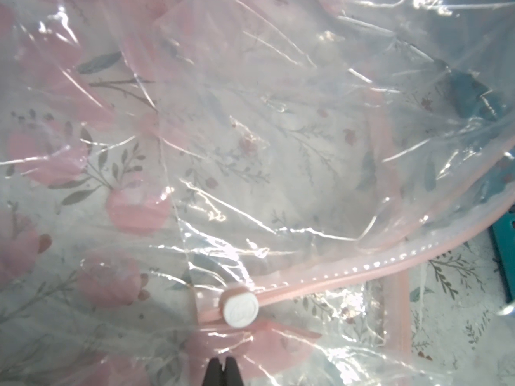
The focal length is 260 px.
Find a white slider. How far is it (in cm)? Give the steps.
Position in the image: (239, 307)
Edge pixels: (221, 314), (257, 298)
Span in pixels = √((257 - 221)² + (314 - 298)²) = 39 px
Actual span ≈ 1.7 cm
Distance = focal length · actual span / span in pixels = 260 · 1.7 / 39 = 11.3 cm
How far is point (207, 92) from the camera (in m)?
0.138
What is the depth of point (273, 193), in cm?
14.1
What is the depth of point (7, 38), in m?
0.109
